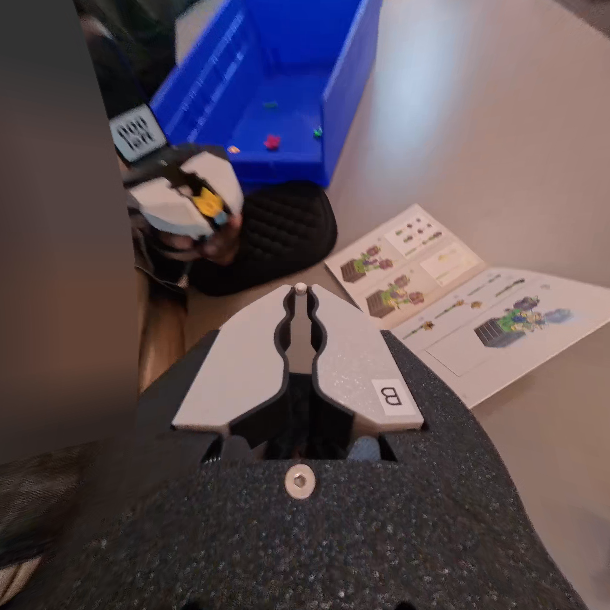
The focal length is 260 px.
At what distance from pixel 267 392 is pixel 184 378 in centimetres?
2.5

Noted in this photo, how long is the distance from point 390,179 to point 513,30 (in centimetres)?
28.2

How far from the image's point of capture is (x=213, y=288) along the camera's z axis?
292 millimetres

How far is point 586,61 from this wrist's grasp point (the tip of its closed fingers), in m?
0.45

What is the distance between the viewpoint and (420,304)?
0.24 meters

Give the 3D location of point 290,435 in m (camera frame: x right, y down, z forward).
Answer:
(-0.012, 0.107, 0.210)

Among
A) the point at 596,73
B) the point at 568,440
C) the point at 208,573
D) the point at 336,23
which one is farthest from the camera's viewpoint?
the point at 336,23

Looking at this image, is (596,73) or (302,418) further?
(596,73)

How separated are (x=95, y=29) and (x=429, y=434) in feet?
0.93

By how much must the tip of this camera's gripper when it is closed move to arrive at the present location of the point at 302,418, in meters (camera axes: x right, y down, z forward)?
(0.000, 0.103, 0.068)

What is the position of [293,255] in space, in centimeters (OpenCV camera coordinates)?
(-1.3, -5.3, 27.5)

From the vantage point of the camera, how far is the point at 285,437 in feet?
0.69

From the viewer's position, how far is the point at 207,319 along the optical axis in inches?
11.51

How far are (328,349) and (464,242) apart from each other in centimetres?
23.7

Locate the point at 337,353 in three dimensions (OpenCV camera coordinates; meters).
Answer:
(0.011, 0.016, 0.085)

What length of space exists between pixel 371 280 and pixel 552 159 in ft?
0.74

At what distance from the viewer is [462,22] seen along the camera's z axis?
37.2cm

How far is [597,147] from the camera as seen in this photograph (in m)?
0.26

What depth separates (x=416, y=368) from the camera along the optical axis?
0.08m

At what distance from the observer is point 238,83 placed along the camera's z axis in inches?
15.48

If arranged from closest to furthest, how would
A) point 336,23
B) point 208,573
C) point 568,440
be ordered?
1. point 208,573
2. point 568,440
3. point 336,23

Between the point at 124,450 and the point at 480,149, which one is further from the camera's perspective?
the point at 480,149

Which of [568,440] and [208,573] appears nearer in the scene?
[208,573]

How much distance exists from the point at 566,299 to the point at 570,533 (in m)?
0.15

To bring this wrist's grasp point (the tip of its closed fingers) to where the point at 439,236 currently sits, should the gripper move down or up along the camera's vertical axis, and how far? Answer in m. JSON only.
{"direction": "up", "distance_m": 0.061}

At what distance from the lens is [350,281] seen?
0.26 m

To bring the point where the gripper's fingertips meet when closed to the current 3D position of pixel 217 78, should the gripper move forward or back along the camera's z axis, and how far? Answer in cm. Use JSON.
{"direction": "forward", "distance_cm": 21.7}
